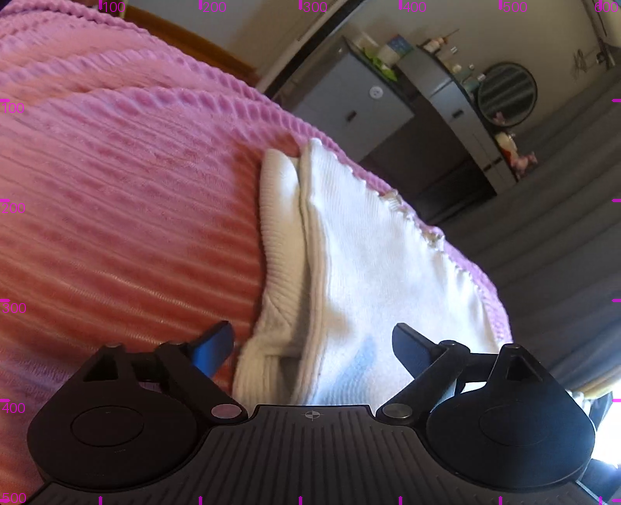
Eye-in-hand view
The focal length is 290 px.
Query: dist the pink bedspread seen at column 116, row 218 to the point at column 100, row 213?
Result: 1.0 cm
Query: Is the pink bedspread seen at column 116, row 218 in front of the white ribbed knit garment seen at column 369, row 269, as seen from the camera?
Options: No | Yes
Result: Yes
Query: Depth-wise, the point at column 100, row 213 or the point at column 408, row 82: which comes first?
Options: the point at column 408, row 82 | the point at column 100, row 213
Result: the point at column 100, row 213
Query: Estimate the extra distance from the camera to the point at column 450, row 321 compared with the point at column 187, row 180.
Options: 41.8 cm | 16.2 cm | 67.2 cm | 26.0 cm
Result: 16.2 cm
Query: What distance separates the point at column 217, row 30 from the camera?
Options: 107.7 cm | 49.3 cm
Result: 107.7 cm
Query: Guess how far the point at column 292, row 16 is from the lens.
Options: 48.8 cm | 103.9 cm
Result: 103.9 cm
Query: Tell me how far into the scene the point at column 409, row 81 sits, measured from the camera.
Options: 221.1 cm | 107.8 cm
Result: 107.8 cm
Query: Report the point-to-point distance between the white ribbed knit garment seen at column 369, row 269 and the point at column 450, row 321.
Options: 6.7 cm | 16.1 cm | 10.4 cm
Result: 16.1 cm
